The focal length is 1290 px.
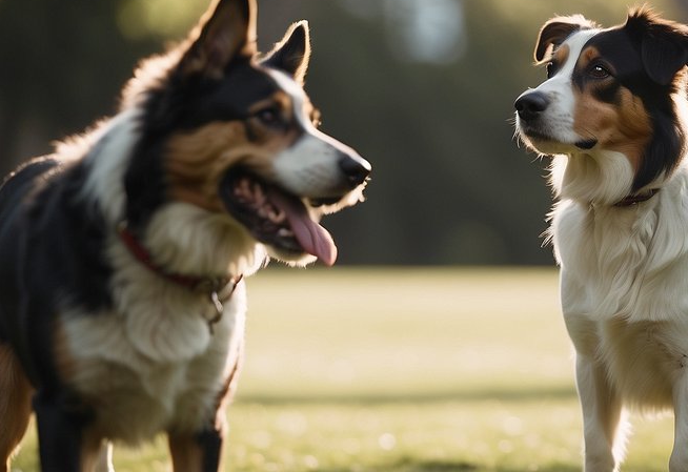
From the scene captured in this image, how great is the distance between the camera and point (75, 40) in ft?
102

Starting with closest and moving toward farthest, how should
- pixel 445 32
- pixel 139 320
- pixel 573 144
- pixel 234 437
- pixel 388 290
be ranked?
pixel 139 320, pixel 573 144, pixel 234 437, pixel 388 290, pixel 445 32

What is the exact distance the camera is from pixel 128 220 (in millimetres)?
4619

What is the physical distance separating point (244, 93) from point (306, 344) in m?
12.9

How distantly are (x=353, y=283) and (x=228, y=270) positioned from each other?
23415mm

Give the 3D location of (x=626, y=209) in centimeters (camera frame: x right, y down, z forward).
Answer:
(131, -12, 592)

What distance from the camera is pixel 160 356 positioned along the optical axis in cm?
462

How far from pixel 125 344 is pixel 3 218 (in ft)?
3.75

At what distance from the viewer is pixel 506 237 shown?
40.1m

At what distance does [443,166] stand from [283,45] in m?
34.3

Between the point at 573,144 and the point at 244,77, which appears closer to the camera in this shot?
the point at 244,77

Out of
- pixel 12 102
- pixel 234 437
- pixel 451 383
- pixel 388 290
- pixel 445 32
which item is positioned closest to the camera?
pixel 234 437

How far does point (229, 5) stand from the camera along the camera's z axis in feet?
15.5

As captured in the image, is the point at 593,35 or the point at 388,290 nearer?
the point at 593,35

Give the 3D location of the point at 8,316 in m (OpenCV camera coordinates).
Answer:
(-1.26, 0.31, 4.98)

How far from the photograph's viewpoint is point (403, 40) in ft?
131

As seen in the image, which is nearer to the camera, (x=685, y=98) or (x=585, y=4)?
(x=685, y=98)

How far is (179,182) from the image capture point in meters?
4.65

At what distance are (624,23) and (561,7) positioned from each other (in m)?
33.3

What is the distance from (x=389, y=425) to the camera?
10290 millimetres

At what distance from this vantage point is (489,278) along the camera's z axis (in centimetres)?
3029

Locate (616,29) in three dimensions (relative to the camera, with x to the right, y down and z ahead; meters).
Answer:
(1.29, -0.97, 6.01)

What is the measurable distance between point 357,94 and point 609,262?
32589 millimetres
